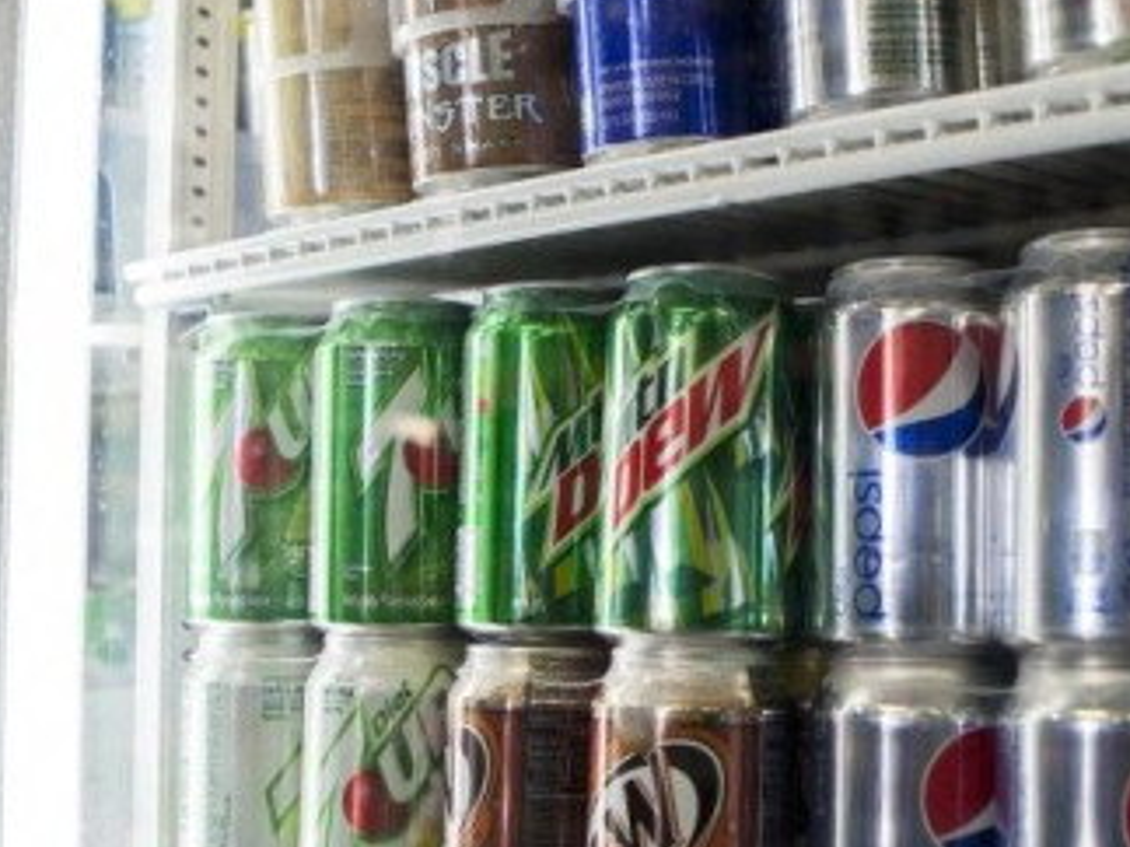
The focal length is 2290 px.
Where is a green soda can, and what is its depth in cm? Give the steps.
Pixel: (697, 456)
Endpoints: (694, 631), (704, 267)
Size in pixels = √((704 - 694)² + (631 - 267)²) = 364 px
True size ≈ 11.6 cm
Depth = focal length × true size / size in pixels = 2290 × 11.6 / 364 = 73.0 cm
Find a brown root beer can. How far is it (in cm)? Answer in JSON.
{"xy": [690, 841], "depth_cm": 70.9}
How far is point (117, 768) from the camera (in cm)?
87.9
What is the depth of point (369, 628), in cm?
79.8
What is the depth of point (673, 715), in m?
0.715
